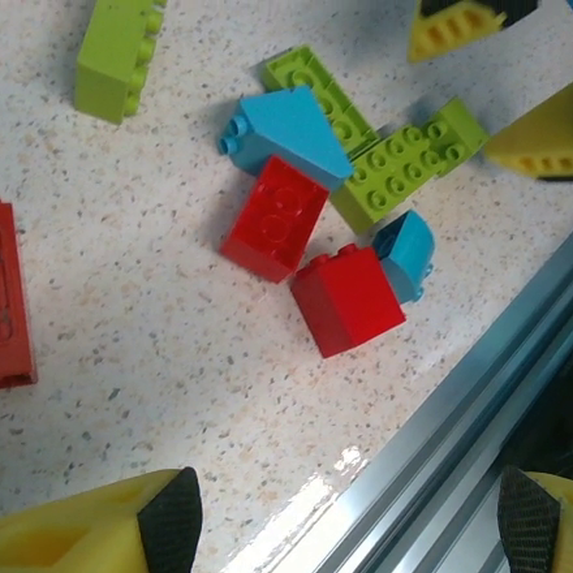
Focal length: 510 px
As the image shows it, is the green lego near (119, 39) left or right of the green brick near (455, 136)? left
Image-space vertical direction needed to move the green brick near (455, 136) onto the green lego near (119, 39): up or down? up
